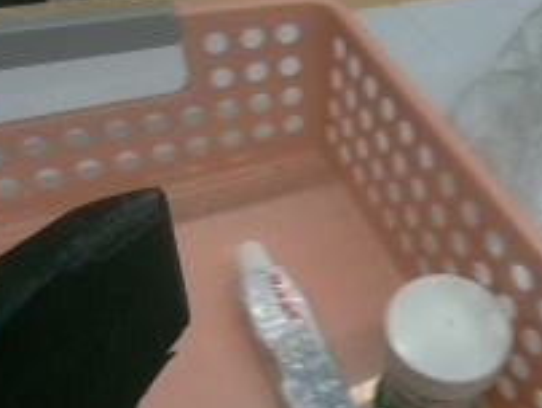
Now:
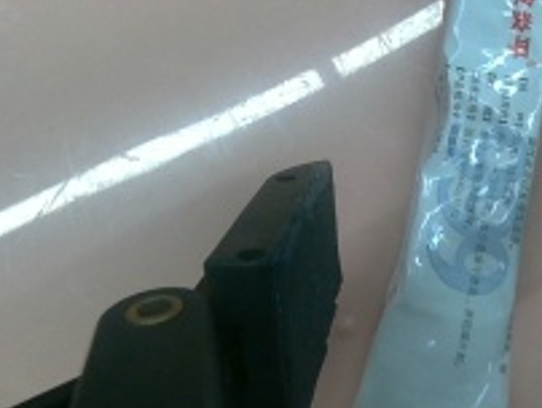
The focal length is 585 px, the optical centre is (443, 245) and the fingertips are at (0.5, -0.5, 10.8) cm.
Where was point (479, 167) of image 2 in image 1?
[306, 371]
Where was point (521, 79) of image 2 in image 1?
[302, 327]
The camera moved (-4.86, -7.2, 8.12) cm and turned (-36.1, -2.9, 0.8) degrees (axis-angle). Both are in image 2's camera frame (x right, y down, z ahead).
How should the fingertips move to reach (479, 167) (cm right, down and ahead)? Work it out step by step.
Match in image 1: (306, 371)
Lens distortion: small
With the camera's turn undone = (306, 371) rotated by (36.1, 2.9, -0.8) degrees = (329, -12)
Disparity in y = -12 - 167 = -179 px
Pixels from centre = -12 - 245 = -257 px
Depth = (focal length * move down - pixels from centre * move ahead) / disparity = (585 * (-7.2) - (-257) * 8.12) / (-179) = (-4212 - (-2086.84)) / (-179) = -2125.16 / (-179) = 11.9 cm
Right of the camera = (x - centre x) * depth / focal length = (479 - 443) * 11.9 / 585 = 0.7 cm
Down from the camera = (y - centre y) * depth / focal length = (167 - 245) * 11.9 / 585 = -1.6 cm
Offset = (right, down, depth) - fingertips = (0.7, -1.6, 11.9) - (0.5, -0.5, 10.8) = (0.2, -1.1, 1.1) cm
Between the fingers? maybe
